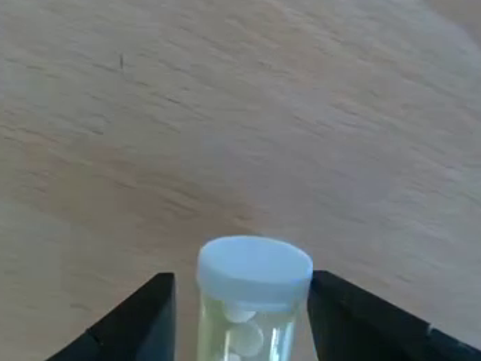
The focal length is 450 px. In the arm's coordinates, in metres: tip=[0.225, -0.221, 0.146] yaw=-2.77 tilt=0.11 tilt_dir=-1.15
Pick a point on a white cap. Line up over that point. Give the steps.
White cap: at (254, 263)
Where the gripper would land: (245, 293)
Offset right in the image: about 0.002 m
Offset up in the image: about 0.008 m
Image right, in the arm's axes = (cos(yaw), sin(yaw)) = (cos(-2.77), sin(-2.77)) = (-0.932, -0.363)
Image up, in the arm's axes = (-sin(yaw), cos(yaw)) = (0.363, -0.932)
Move = offset right * image right + offset up * image up = 0.002 * (-0.932, -0.363) + 0.008 * (0.363, -0.932) = (0.001, -0.008) m
Target = tip + move = (0.225, -0.221) + (0.001, -0.008) = (0.226, -0.229) m
Distance to move = sqrt(0.001^2 + (-0.008)^2) = 0.008 m
Lined up already (within 0.02 m)? 0.008 < 0.02, so yes
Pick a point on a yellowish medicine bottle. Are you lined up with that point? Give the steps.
Yellowish medicine bottle: at (247, 335)
Where the gripper would land: (245, 293)
Offset right in the image: about 0.000 m
Offset up in the image: about -0.009 m
Image right, in the arm's axes = (cos(yaw), sin(yaw)) = (cos(-2.77), sin(-2.77)) = (-0.932, -0.363)
Image up, in the arm's axes = (-sin(yaw), cos(yaw)) = (0.363, -0.932)
Move = offset right * image right + offset up * image up = 0.000 * (-0.932, -0.363) + (-0.009) * (0.363, -0.932) = (-0.003, 0.008) m
Target = tip + move = (0.225, -0.221) + (-0.003, 0.008) = (0.222, -0.213) m
Distance to move = sqrt((-0.003)^2 + 0.008^2) = 0.009 m
Lined up (within 0.02 m)? 0.009 < 0.02, so yes
